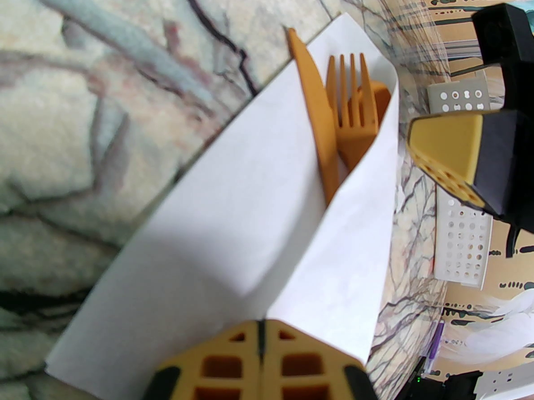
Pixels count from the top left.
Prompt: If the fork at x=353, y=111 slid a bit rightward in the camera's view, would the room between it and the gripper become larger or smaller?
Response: Larger

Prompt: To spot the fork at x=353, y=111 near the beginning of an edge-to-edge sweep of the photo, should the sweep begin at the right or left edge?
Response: Right

